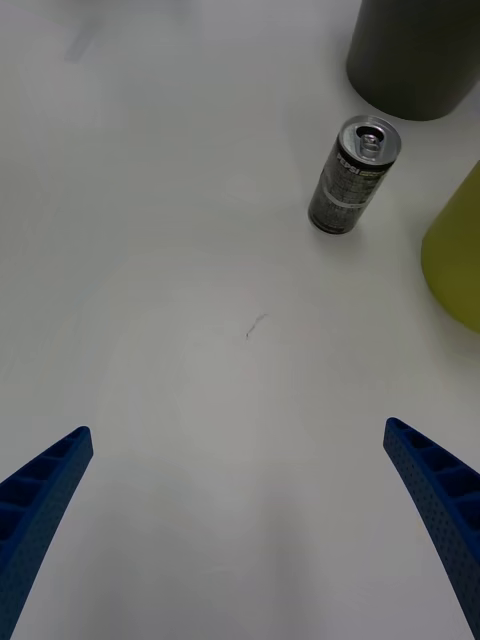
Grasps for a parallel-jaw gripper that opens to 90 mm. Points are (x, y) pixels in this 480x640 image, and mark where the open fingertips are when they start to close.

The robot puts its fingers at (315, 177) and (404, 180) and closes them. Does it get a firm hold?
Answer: Yes

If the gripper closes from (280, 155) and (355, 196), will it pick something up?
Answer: No

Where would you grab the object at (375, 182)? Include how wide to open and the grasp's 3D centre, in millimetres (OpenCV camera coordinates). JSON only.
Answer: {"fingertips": [[319, 142], [394, 185]], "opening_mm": 75, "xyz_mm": [106, -139, 341]}

